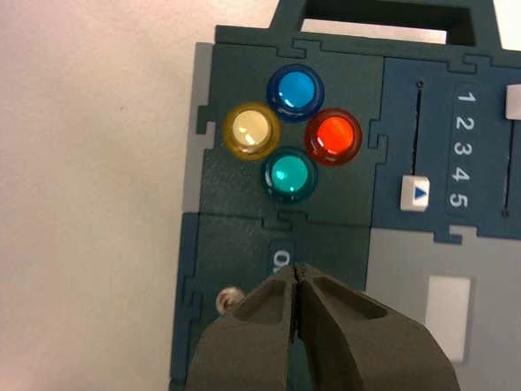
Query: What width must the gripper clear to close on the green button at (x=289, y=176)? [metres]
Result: 0.030 metres
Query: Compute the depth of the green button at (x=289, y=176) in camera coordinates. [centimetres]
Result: 20.8 centimetres
